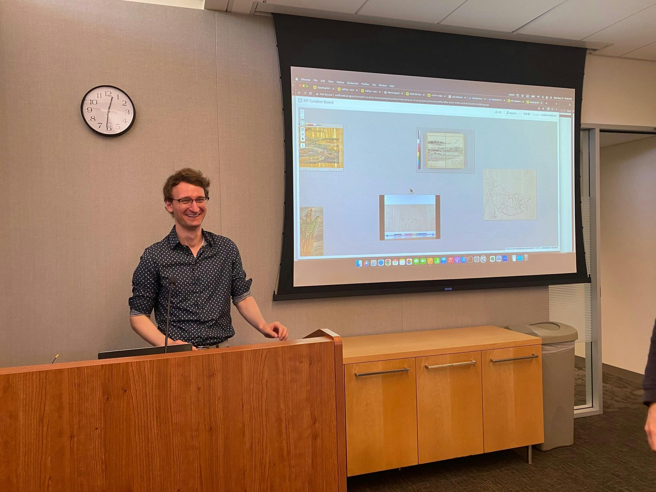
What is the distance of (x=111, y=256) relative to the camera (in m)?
2.66

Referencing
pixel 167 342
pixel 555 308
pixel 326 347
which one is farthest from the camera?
pixel 555 308

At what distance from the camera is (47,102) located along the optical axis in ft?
8.41

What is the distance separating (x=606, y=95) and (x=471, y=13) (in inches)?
58.4

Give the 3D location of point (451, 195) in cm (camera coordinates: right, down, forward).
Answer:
(81, -34, 322)

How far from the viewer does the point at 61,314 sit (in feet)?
8.52

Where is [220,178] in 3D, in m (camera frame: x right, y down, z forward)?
(-0.63, -0.39, 2.84)

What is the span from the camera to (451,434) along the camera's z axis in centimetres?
271

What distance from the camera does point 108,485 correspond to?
1248 millimetres

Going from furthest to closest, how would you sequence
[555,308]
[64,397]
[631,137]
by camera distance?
[631,137] → [555,308] → [64,397]

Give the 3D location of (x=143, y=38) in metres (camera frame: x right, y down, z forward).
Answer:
(-1.02, -1.15, 2.70)

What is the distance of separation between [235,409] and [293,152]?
184cm

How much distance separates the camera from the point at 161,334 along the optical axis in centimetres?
201

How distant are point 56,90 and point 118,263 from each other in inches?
37.8

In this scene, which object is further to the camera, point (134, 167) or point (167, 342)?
point (134, 167)

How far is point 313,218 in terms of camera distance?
116 inches

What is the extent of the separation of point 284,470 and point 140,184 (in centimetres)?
187

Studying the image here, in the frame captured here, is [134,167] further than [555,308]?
No

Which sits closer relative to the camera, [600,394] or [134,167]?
[134,167]

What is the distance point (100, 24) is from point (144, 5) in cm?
26

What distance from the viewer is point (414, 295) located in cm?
321

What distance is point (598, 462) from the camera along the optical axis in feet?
9.28

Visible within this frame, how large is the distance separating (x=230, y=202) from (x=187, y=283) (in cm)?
88
